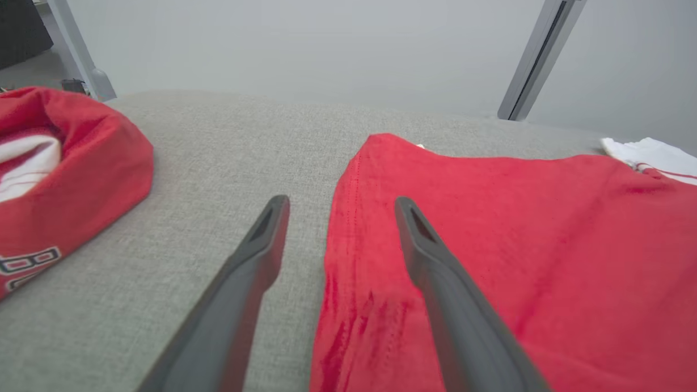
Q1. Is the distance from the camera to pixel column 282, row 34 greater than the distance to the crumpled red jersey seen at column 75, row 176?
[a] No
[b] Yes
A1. b

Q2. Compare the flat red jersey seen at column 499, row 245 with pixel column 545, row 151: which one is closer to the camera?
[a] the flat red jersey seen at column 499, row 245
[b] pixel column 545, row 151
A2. a

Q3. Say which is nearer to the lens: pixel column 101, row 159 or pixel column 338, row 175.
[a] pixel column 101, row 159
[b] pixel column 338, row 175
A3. a

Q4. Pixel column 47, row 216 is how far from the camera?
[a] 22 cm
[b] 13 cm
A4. b

